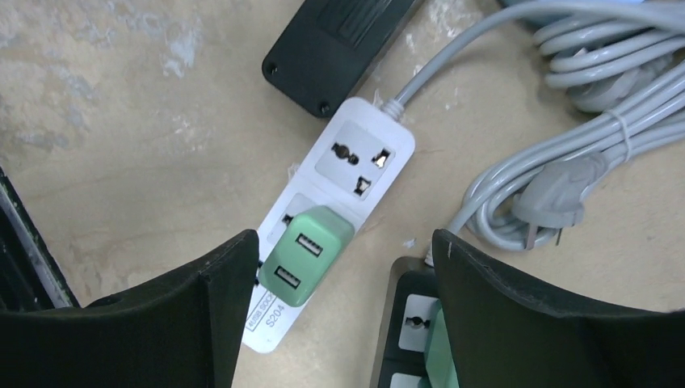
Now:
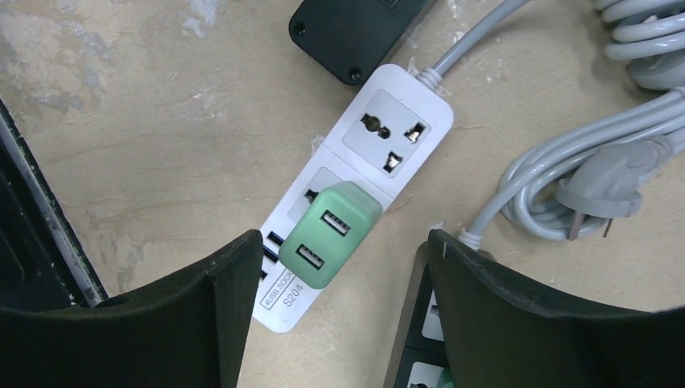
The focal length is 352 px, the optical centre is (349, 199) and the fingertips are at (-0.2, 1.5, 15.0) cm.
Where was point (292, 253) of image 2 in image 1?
[270, 275]
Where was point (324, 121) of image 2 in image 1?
[298, 150]
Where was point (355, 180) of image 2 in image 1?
[329, 204]
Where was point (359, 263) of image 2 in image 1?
[338, 282]
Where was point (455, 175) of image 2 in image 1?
[422, 194]
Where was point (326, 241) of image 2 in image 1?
[302, 262]
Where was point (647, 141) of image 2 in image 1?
[585, 157]
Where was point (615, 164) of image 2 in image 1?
[557, 180]
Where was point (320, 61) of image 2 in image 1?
[291, 96]
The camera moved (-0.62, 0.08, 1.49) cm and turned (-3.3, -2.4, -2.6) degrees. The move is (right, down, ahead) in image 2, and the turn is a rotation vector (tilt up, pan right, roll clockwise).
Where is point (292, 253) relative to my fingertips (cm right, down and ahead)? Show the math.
In image 1: (270, 275)
Lens distortion: small
Without the rotation = (270, 275) rotated by (3.3, 2.4, 2.6) degrees = (283, 250)
Disparity in x = 283 − 292 = -9 px, too small to triangulate
Estimated depth ≈ 14.6 cm
Right of the camera = (x − centre x) × depth ÷ focal length = (292 − 349) × 14.6 ÷ 352 = -2.4 cm
Down from the camera = (y − centre y) × depth ÷ focal length = (253 − 199) × 14.6 ÷ 352 = 2.2 cm
Offset = (right, down, depth) − fingertips = (-2.4, 2.2, 14.6) − (-0.2, 1.5, 15.0) = (-2.2, 0.7, -0.4) cm
Is that point where the fingertips would close? maybe
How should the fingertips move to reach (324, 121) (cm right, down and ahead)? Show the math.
In image 1: (298, 150)
Lens distortion: small
Without the rotation = (298, 150) rotated by (3.3, 2.4, 2.6) degrees = (315, 127)
Disparity in x = 315 − 324 = -9 px, too small to triangulate
Estimated depth ≈ 21.2 cm
Right of the camera = (x − centre x) × depth ÷ focal length = (324 − 349) × 21.2 ÷ 352 = -1.5 cm
Down from the camera = (y − centre y) × depth ÷ focal length = (121 − 199) × 21.2 ÷ 352 = -4.7 cm
Offset = (right, down, depth) − fingertips = (-1.5, -4.7, 21.2) − (-0.2, 1.5, 15.0) = (-1.3, -6.2, 6.2) cm
Is that point where the fingertips would close? no
